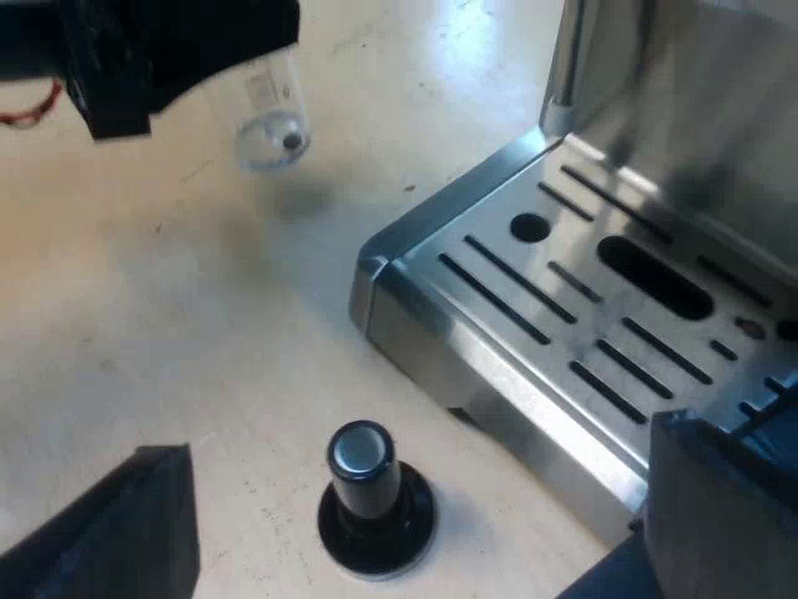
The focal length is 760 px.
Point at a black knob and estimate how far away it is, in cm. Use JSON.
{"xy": [378, 504], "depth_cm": 29.0}
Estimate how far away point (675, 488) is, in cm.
10.1
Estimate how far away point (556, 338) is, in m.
0.313
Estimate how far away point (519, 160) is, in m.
0.377
